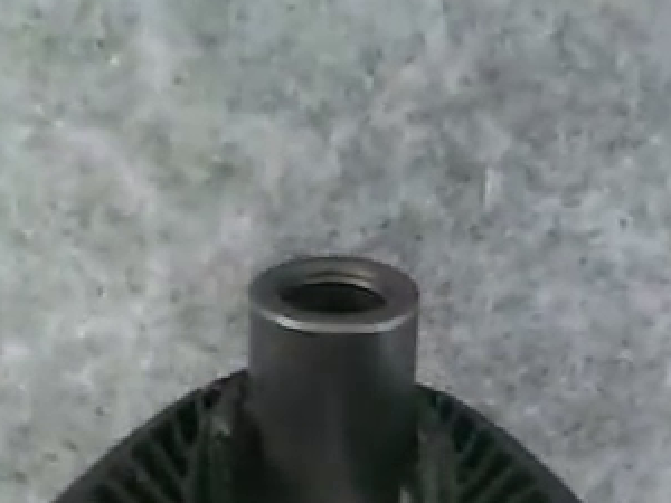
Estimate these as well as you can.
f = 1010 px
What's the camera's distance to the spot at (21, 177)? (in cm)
About 12.9 cm.
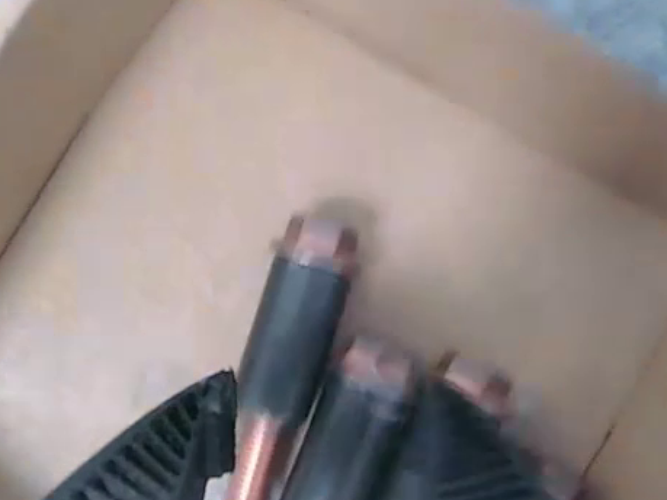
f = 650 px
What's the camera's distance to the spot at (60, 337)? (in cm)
About 16.2 cm.
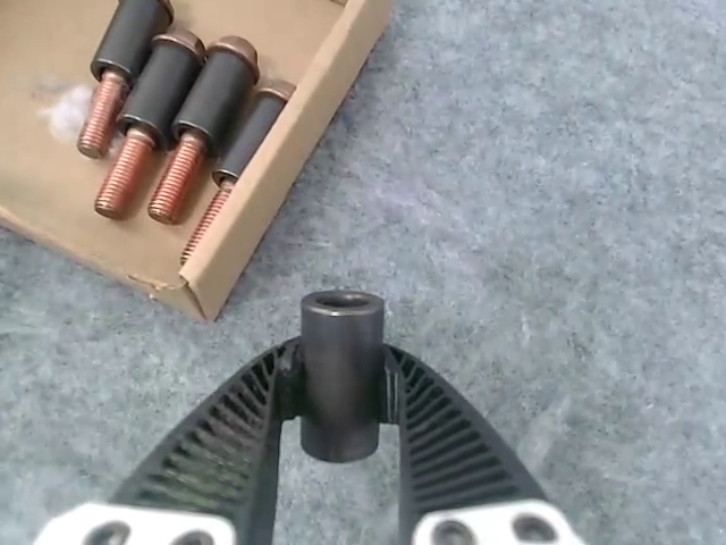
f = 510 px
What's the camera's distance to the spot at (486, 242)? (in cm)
About 19.1 cm.
